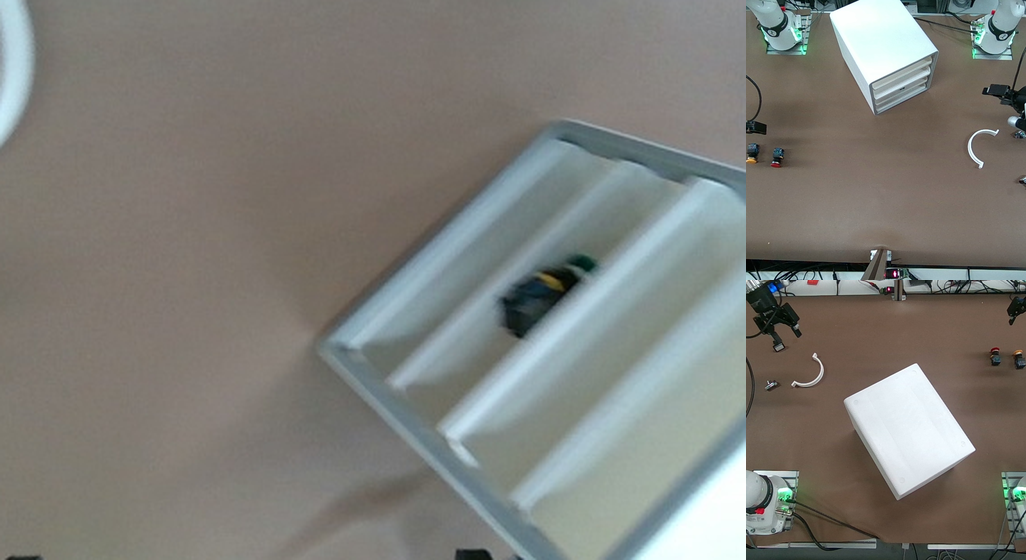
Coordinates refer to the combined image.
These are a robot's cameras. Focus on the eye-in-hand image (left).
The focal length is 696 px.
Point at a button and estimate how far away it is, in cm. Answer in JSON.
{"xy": [541, 296], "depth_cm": 51.1}
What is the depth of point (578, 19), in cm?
54.5
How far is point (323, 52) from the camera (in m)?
0.46
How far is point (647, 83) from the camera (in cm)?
61.3
